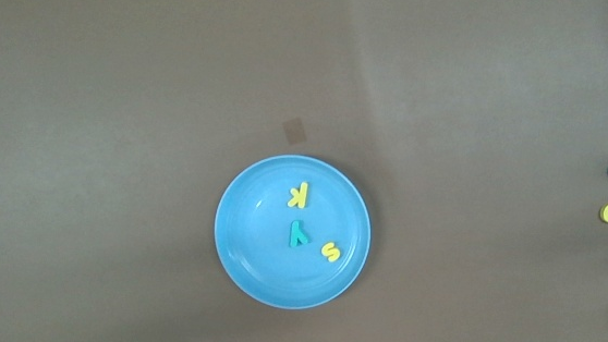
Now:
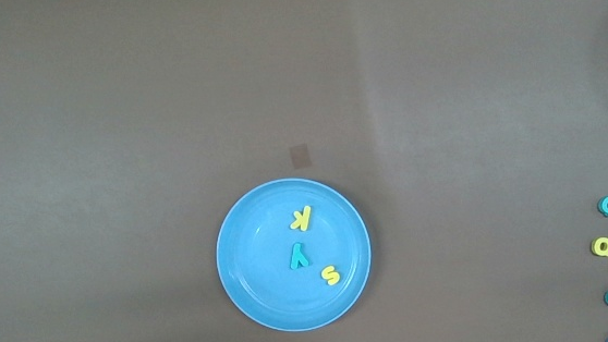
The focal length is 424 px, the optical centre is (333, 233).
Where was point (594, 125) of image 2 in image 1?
[605, 84]
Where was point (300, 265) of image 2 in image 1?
[299, 242]
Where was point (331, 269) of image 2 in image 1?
[331, 246]
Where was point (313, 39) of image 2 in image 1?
[302, 5]
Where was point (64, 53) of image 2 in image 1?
[45, 33]
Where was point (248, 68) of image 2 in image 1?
[236, 39]
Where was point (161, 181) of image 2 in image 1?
[155, 162]
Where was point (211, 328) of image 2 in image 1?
[215, 307]
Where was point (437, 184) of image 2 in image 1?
[437, 154]
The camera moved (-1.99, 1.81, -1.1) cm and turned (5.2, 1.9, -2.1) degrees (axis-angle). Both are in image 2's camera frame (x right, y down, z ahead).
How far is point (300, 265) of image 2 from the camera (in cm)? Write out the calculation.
Match in image 1: (299, 242)
Lens distortion: small
Corrected for the turn = (299, 242) rotated by (-5.2, -1.9, 2.1) degrees = (284, 279)
Disparity in x = 284 - 300 = -16 px
Pixels from centre = 284 - 333 = -49 px
Depth = (focal length * move right - pixels from centre * move ahead) / disparity = (424 * (-1.99) - (-49) * (-1.1)) / (-16) = (-843.76 - 53.9) / (-16) = -897.66 / (-16) = 56.1 cm
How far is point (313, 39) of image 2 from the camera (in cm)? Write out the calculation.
Match in image 1: (302, 5)
Lens distortion: small
Corrected for the turn = (302, 5) rotated by (-5.2, -1.9, 2.1) degrees = (297, 51)
Disparity in x = 297 - 313 = -16 px
Pixels from centre = 297 - 333 = -36 px
Depth = (focal length * move right - pixels from centre * move ahead) / disparity = (424 * (-1.99) - (-36) * (-1.1)) / (-16) = (-843.76 - 39.6) / (-16) = -883.36 / (-16) = 55.2 cm
